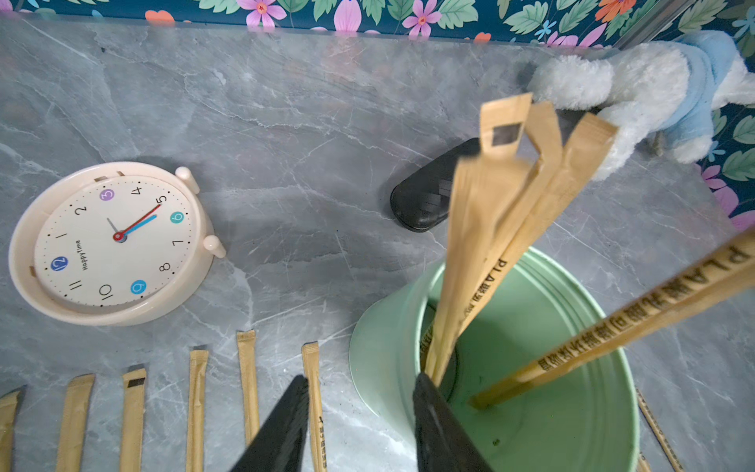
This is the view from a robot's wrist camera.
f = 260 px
**How far must the jaws travel forward to reach the level of the cream round clock at (114, 243)?**
12.1cm

**How far across, left or right, is the cream round clock at (114, 243) from the jaws?**
left: 19.8cm

